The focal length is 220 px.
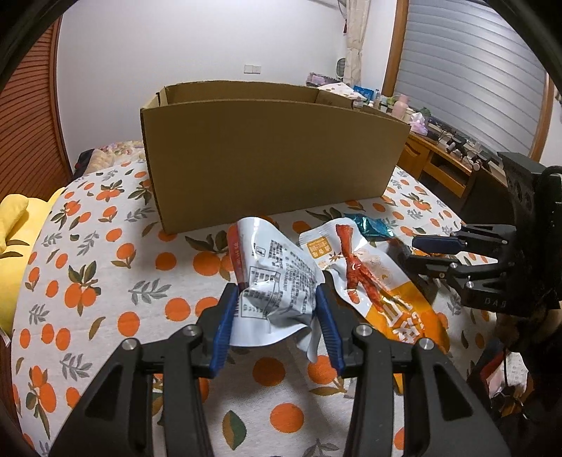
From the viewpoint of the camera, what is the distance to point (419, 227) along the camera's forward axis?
266 millimetres

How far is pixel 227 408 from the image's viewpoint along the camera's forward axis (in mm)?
96

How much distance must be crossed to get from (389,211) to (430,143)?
125.4 centimetres

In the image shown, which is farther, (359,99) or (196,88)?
(359,99)

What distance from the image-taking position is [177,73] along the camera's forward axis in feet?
4.414

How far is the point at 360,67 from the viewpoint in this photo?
1570 millimetres

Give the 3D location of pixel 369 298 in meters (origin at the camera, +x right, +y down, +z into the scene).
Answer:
(0.072, 0.053, 0.158)

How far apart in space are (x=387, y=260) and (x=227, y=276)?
0.457 feet

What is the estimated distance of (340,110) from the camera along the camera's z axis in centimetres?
17.1

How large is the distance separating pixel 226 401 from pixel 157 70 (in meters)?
2.126

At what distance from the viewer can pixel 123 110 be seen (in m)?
1.307

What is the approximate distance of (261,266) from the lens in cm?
10.1

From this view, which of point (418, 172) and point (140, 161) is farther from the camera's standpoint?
point (418, 172)

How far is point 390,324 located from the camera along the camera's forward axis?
142 millimetres

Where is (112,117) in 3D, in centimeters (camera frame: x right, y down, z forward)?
(-148.7, -103.6, 128.1)

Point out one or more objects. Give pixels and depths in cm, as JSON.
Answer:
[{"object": "open cardboard box", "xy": [270, 158], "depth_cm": 18.3}, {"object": "crumpled white packet", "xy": [277, 285], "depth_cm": 9.9}]

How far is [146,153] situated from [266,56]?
2183mm

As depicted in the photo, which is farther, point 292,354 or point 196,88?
point 196,88
